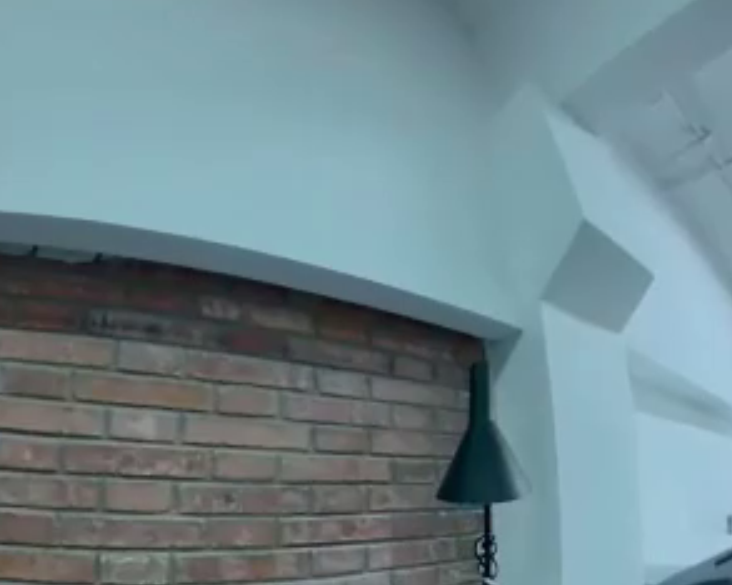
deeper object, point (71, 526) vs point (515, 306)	point (515, 306)
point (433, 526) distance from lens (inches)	27.6
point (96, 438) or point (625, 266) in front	point (96, 438)
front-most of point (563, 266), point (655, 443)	point (563, 266)
